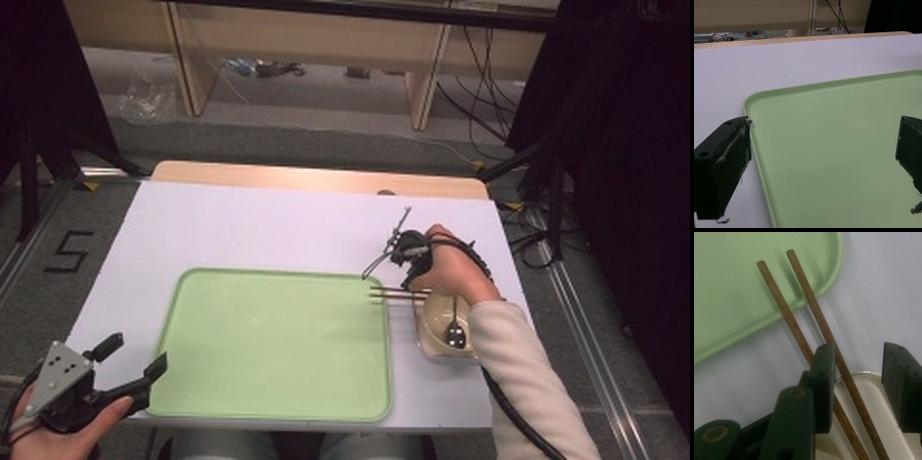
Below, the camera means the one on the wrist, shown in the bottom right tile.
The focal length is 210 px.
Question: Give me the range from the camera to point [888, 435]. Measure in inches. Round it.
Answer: 6 in.

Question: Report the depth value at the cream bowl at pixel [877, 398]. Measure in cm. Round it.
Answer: 14 cm.

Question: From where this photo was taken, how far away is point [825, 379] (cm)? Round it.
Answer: 7 cm.

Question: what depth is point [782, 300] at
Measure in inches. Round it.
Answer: 5 in.

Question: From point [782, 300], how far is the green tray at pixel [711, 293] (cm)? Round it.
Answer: 4 cm.

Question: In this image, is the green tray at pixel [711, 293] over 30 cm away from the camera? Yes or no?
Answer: No.

